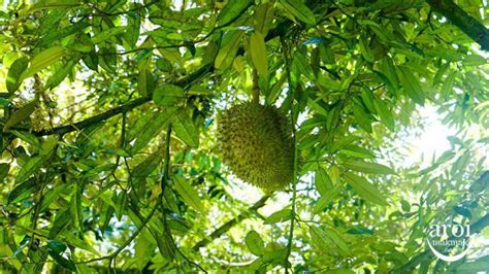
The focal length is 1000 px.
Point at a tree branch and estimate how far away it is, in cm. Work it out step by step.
Pixel: (122, 107)
Edges: (21, 130), (210, 68)
Size in pixels = sqrt((210 - 21)^2 + (130 - 68)^2) = 199 px
Real size ≈ 47.7 cm
Depth = focal length * real size / size in pixels = 1000 * 47.7 / 199 = 239.7 cm
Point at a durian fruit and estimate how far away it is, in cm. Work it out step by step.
Pixel: (257, 144)
Edges: (233, 106), (284, 187)
Size in pixels = sqrt((284 - 233)^2 + (187 - 106)^2) = 96 px
Real size ≈ 24.8 cm
Depth = focal length * real size / size in pixels = 1000 * 24.8 / 96 = 258.3 cm
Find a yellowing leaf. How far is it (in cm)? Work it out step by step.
Pixel: (259, 54)
Edges: (255, 32), (264, 78)
Size in pixels = sqrt((264 - 255)^2 + (78 - 32)^2) = 47 px
Real size ≈ 9.6 cm
Depth = focal length * real size / size in pixels = 1000 * 9.6 / 47 = 204.3 cm
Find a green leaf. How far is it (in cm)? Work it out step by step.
Pixel: (367, 167)
Edges: (343, 163), (395, 173)
Size in pixels = sqrt((395 - 343)^2 + (173 - 163)^2) = 53 px
Real size ≈ 12.9 cm
Depth = focal length * real size / size in pixels = 1000 * 12.9 / 53 = 243.4 cm
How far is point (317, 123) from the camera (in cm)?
242.1
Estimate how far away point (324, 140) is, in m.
2.40
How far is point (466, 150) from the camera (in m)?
2.98
